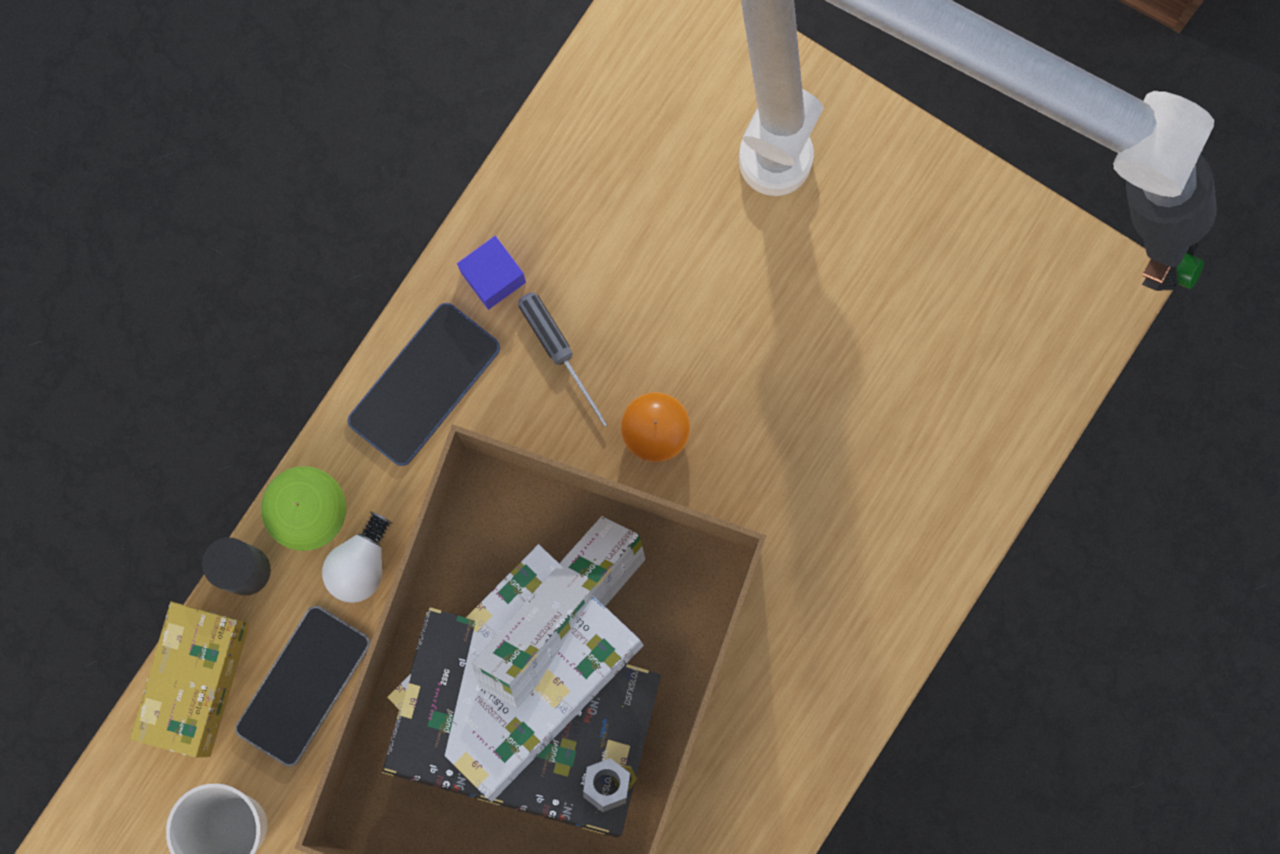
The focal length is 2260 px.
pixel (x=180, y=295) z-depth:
2.83 m
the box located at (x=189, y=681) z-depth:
2.06 m
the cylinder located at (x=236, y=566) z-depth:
2.05 m
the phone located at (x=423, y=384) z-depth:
2.16 m
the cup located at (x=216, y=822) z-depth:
2.11 m
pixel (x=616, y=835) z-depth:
2.05 m
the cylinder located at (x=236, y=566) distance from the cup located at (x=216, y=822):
0.25 m
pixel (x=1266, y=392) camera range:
2.80 m
